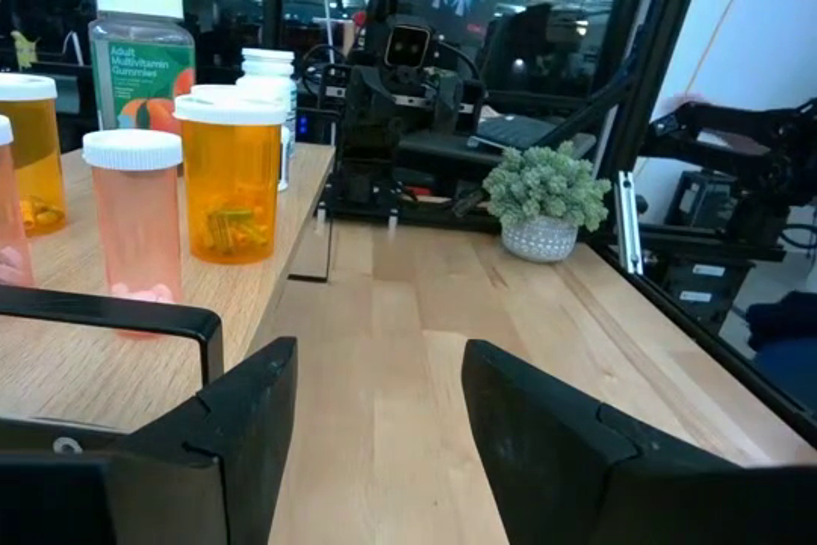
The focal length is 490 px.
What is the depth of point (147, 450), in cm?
6.1
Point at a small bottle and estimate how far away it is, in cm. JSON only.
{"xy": [144, 53], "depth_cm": 30.0}
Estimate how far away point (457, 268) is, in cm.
63.2
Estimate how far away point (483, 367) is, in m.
0.093
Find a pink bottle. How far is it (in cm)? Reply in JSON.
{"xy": [133, 156], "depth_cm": 13.7}
